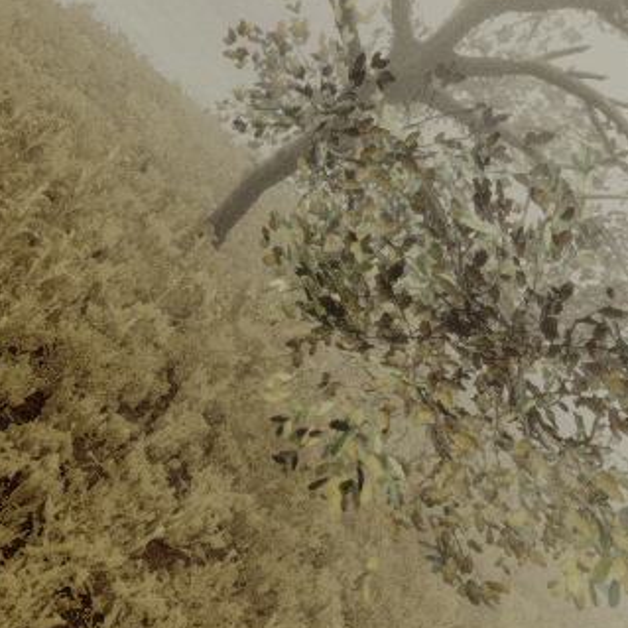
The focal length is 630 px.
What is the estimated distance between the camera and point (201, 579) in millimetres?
4917

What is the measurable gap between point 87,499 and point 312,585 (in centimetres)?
242

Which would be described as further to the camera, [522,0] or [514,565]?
[514,565]

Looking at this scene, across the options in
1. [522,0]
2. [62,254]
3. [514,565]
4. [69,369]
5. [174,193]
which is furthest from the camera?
[514,565]

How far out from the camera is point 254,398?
6.96 meters

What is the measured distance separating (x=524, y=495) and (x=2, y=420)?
11.9 ft

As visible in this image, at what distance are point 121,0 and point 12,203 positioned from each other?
2034cm

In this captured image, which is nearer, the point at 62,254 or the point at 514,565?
the point at 62,254

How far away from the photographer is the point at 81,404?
4.76 m

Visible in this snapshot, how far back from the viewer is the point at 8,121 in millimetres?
5963

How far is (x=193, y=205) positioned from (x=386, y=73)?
239 inches

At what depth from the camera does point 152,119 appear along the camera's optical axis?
1149 centimetres

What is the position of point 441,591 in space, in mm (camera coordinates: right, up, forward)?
(1205, -2761, 7419)

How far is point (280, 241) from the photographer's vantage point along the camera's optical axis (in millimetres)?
11893

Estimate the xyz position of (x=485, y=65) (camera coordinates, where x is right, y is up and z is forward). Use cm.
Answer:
(204, 308, 780)

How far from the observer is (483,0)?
7.96 metres

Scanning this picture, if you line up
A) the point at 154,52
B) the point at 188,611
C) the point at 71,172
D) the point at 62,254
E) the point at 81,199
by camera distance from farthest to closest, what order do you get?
the point at 154,52 > the point at 71,172 > the point at 81,199 > the point at 62,254 > the point at 188,611

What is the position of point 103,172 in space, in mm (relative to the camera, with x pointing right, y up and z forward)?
(-2549, 1714, 7123)

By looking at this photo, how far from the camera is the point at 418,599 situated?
7.78 meters

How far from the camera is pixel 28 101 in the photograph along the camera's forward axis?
7.20m

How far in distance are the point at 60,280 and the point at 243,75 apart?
3376 cm

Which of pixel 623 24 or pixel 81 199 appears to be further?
pixel 623 24

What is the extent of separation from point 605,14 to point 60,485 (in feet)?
24.8
